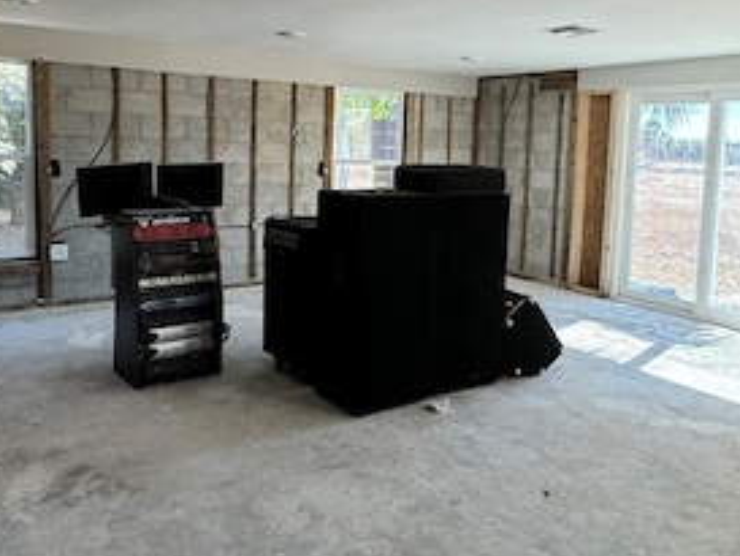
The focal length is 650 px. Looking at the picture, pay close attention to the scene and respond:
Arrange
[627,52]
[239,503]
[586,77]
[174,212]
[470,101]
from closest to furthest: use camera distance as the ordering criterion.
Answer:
[239,503] → [174,212] → [627,52] → [586,77] → [470,101]

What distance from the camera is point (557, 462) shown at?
3.21 metres

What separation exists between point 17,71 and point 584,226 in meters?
5.60

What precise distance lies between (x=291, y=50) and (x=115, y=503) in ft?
15.1

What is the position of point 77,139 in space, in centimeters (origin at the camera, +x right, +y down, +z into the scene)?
(-250, -121, 548)

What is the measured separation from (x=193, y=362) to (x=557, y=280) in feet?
14.6

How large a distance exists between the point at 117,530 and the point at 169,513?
0.64ft

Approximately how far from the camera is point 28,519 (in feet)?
8.59

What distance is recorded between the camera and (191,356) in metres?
4.12

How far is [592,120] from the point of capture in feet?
22.1

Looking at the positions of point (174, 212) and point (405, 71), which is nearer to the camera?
point (174, 212)

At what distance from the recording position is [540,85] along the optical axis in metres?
6.99

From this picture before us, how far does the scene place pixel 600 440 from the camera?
3458mm

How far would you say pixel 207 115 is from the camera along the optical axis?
19.9 feet

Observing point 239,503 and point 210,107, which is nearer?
point 239,503

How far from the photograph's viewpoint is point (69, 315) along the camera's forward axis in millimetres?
5446

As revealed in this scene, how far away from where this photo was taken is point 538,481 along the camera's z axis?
3.03 metres

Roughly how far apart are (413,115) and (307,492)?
210 inches

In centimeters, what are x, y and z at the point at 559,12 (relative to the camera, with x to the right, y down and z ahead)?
(121, -171, 400)

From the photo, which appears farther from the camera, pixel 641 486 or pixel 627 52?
pixel 627 52

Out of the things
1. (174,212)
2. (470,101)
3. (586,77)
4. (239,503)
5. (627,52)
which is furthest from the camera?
(470,101)

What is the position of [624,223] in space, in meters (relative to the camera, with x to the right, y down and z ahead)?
(2.54, -0.58, 6.50)

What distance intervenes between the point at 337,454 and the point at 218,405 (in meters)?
0.89
